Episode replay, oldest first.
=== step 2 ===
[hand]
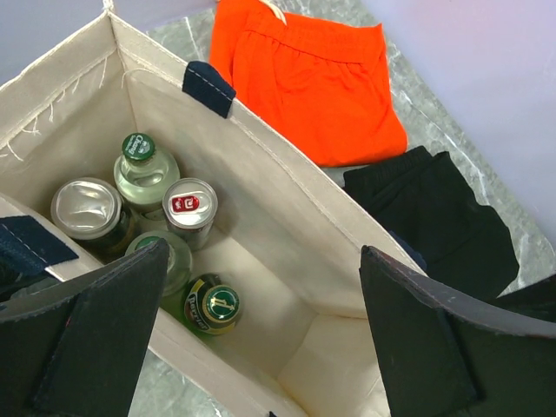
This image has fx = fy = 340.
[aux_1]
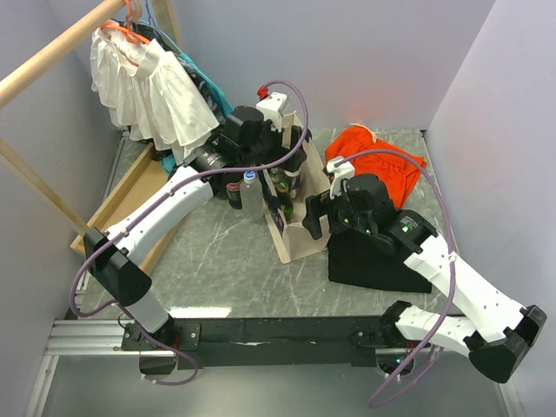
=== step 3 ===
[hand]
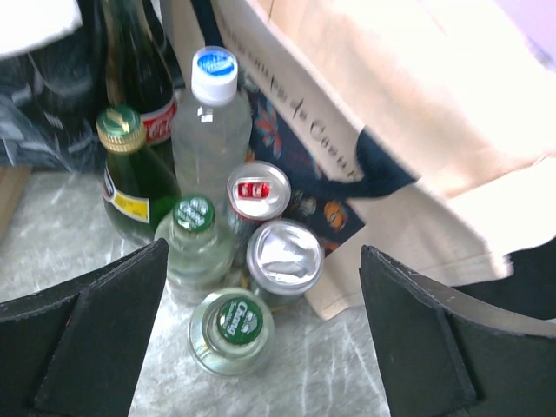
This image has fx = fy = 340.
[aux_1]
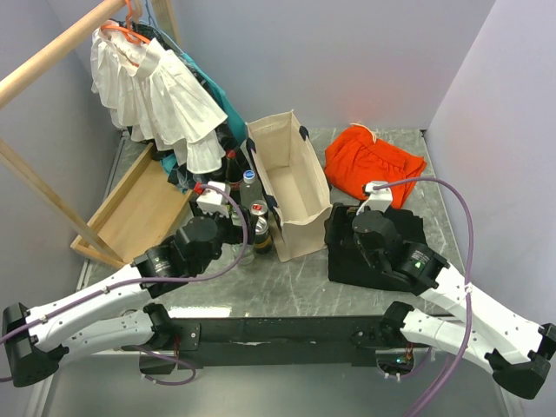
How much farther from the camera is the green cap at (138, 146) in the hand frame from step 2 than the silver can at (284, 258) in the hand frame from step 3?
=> 5.2 cm
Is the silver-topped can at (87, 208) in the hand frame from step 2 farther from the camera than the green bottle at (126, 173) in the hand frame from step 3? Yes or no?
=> Yes
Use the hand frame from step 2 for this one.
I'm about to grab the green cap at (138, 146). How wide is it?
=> 2.7 cm
